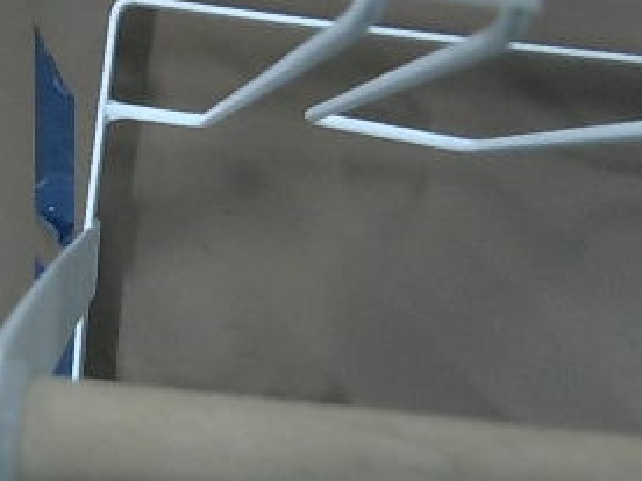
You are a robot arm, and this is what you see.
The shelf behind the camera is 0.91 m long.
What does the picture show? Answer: A close view of a white wire frame with bent wires over a brownish surface, with a wooden rod along the bottom and blue tape-like strips on the left.
Of the surface at (524, 126) and the wooden rod at (480, 477), which has the smaller depth? Answer: wooden rod at (480, 477)
Find the depth of the surface at (52, 159). (Unit: centimeters) Just the number. Answer: 27.0
Looking from the camera, how much further away is the surface at (375, 252) than the surface at (36, 477) (centimeters)? Just the number. Answer: 17.9
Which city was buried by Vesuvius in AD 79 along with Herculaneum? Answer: Pompeii was buried along with Herculaneum.
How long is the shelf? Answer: The shelf is 0.91 m long.
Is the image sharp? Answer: No, somewhat blurry
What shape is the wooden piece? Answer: It looks like a long, straight cylinder.
